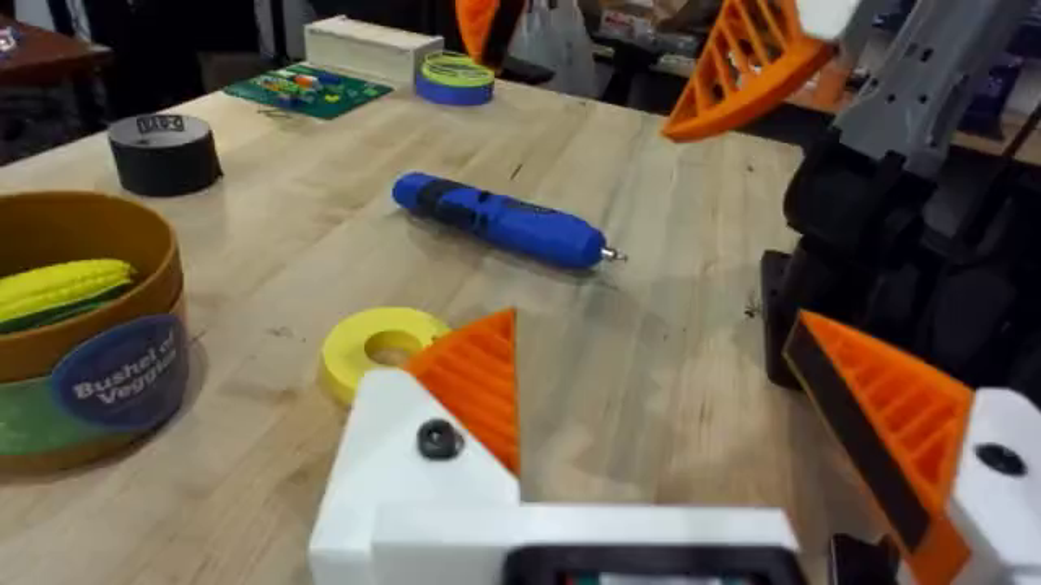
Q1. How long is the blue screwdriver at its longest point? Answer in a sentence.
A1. My estimate is 0.221 meters.

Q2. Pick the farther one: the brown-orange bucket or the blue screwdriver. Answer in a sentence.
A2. The blue screwdriver is further away.

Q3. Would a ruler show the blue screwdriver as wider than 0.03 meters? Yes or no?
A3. yes

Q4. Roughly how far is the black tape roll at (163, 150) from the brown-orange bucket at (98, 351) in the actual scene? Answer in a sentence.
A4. I get 0.321 meters.

